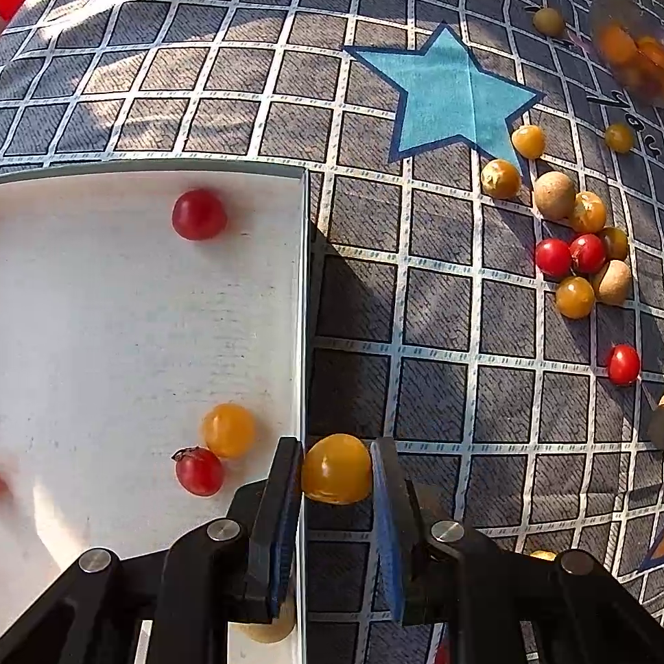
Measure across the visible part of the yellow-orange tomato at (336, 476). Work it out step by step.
Actual span ~ 2.0 cm
Endpoints: (336, 434), (336, 503)
Apparent span = 503 - 434 = 69 px
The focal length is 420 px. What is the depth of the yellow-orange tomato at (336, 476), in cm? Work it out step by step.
Distance from the camera = focal length * actual span / apparent span = 420 * 2.0 / 69 = 12.2 cm
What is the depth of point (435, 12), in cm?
23.2
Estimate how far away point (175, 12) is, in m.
0.200
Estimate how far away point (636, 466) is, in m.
0.202
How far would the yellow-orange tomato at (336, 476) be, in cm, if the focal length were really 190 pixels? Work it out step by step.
Distance from the camera = focal length * actual span / apparent span = 190 * 2.0 / 69 = 5.5 cm
